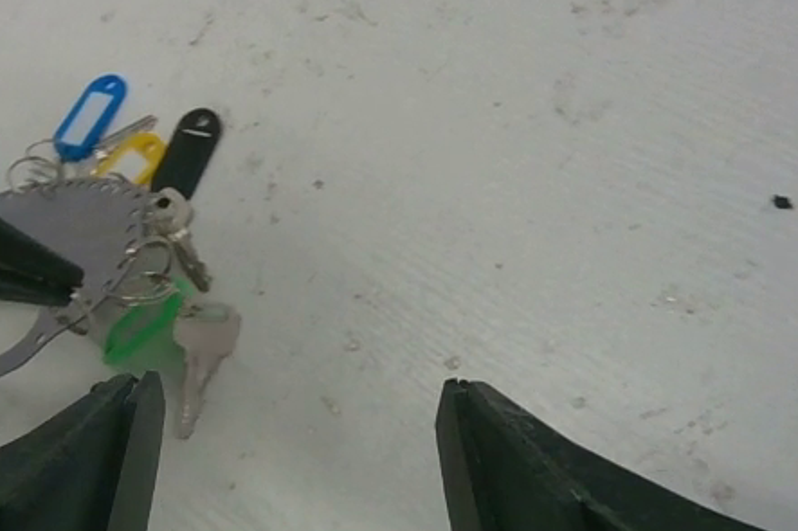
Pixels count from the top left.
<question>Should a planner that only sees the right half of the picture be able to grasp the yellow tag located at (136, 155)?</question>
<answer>no</answer>
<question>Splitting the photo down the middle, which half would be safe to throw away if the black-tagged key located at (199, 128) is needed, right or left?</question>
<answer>right</answer>
